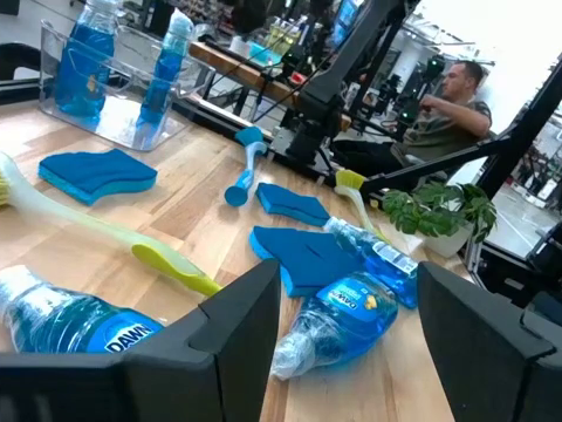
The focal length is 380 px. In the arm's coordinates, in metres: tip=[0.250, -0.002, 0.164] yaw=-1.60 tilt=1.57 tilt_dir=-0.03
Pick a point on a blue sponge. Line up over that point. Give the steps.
Blue sponge: pixel (91, 175)
Spot straight below the gripper: below the picture
Gap right in the picture ~ -0.208 m
Gap up in the picture ~ 0.287 m
Picture right, in the arm's axes = (cos(yaw), sin(yaw)) = (cos(-1.60), sin(-1.60)) = (-0.029, -1.000)
Picture up, in the arm's axes = (-sin(yaw), cos(yaw)) = (1.000, -0.029)
Move = gap right * picture right + gap up * picture up = -0.208 * (-0.029, -1.000) + 0.287 * (1.000, -0.029) = (0.293, 0.200) m
Target = tip + move = (0.250, -0.002) + (0.293, 0.200) = (0.543, 0.198) m
Distance to move = sqrt(0.293**2 + 0.200**2) = 0.355 m
Already lined up (within 0.02 m)? 0.355 >= 0.02, so no
